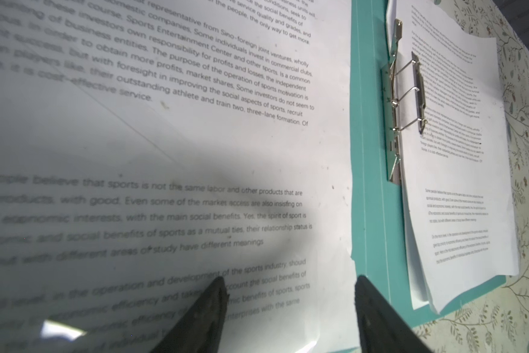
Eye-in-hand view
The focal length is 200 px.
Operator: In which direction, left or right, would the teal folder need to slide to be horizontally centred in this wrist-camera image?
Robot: Left
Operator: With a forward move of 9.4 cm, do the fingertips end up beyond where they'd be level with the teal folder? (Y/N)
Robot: Y
